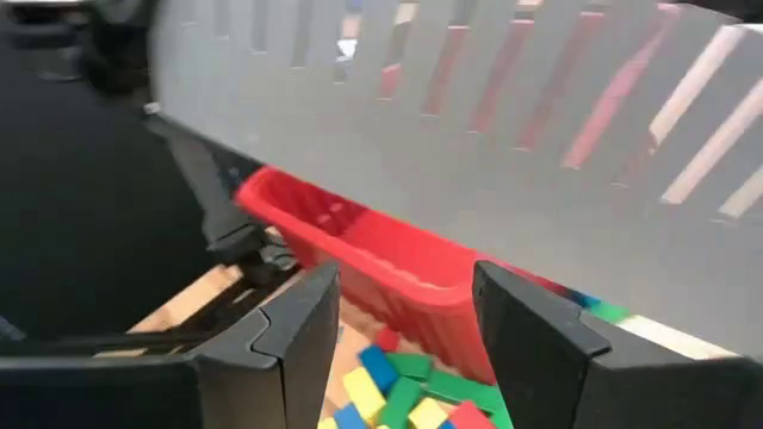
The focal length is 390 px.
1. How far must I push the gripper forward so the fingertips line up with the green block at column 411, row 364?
11.8 inches
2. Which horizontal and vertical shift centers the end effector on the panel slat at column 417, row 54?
right by 0.3 inches; up by 2.5 inches
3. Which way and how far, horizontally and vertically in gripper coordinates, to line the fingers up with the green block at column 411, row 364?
right by 1.3 inches; down by 11.7 inches
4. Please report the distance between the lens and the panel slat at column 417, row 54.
7.3 inches
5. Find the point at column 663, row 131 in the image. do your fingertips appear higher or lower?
lower
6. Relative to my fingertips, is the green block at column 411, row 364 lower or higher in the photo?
lower
